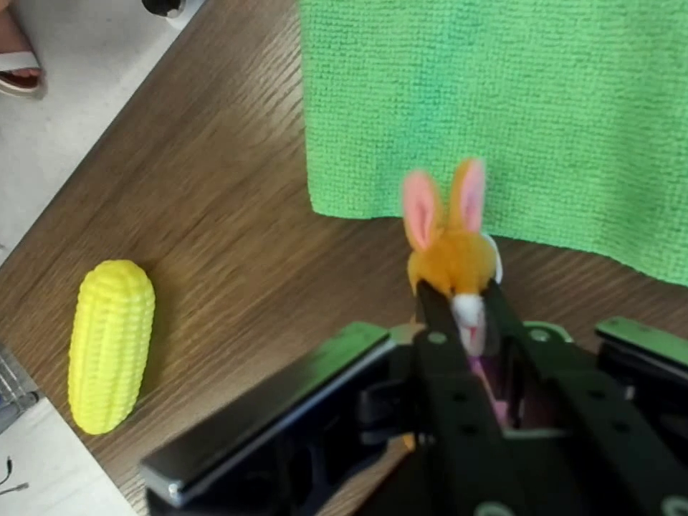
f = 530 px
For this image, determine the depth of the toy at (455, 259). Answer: 16.3 centimetres
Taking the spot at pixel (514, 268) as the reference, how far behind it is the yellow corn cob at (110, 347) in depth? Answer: 5.8 centimetres
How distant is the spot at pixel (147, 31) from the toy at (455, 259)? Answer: 106.7 centimetres
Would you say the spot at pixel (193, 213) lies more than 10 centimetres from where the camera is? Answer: yes
